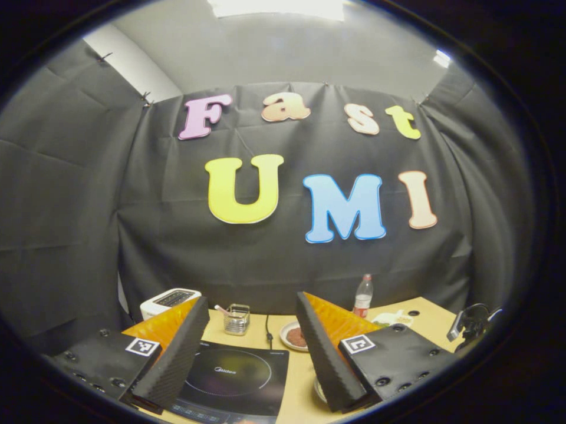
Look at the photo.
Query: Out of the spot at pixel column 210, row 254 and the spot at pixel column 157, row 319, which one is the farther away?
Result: The spot at pixel column 210, row 254
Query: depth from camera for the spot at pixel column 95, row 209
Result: About 54.5cm
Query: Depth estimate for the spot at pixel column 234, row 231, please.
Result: About 74.4cm
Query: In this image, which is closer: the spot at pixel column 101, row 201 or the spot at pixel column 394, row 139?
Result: The spot at pixel column 101, row 201
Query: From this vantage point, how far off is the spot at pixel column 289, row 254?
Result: About 74.1cm
